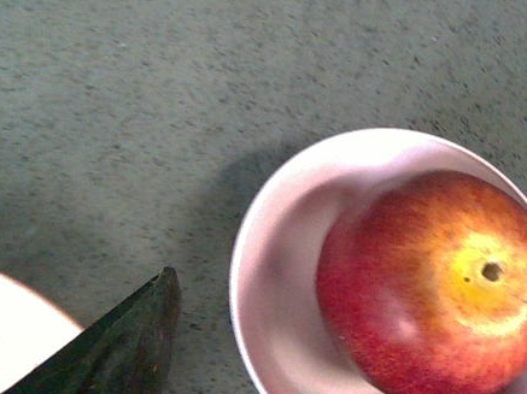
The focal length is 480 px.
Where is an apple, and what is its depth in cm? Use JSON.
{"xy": [438, 271], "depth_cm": 13.5}
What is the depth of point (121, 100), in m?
0.221
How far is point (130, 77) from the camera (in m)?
0.227
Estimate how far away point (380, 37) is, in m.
0.258
